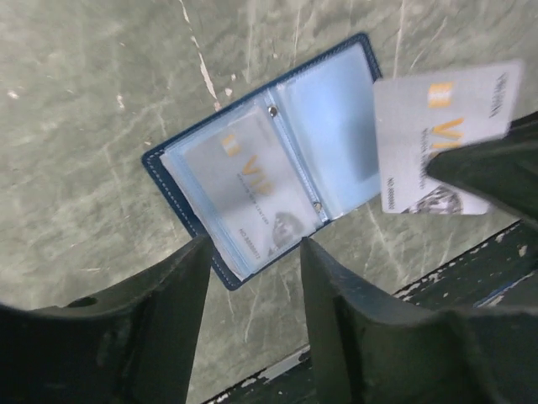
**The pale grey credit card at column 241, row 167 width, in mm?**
Around 55 mm.

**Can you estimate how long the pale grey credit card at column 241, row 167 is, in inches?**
Around 3.5 in.

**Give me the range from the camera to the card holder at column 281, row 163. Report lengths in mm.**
Around 203 mm.

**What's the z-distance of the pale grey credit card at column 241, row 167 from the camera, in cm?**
Around 19.5 cm.

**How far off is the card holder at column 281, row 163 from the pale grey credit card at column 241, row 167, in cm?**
Around 2.5 cm.

